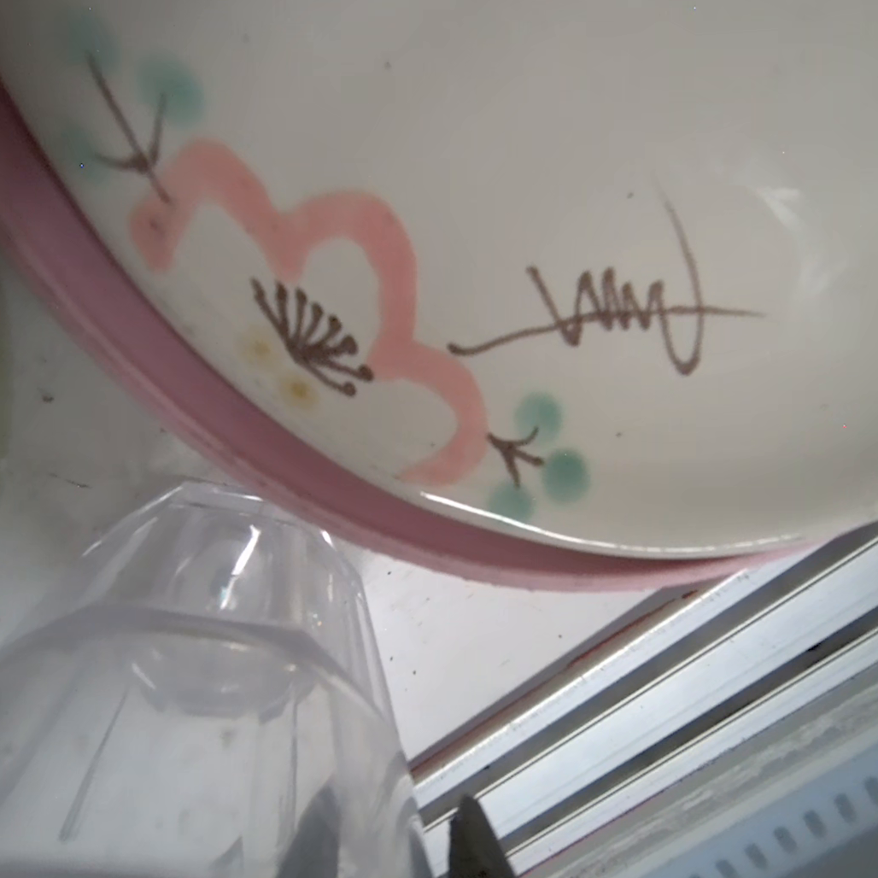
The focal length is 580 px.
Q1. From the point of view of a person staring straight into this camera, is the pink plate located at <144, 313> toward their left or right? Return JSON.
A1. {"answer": "right"}

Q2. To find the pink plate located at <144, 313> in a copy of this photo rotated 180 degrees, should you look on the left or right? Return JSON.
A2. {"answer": "right"}

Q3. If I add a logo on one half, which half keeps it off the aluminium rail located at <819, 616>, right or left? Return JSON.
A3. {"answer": "left"}

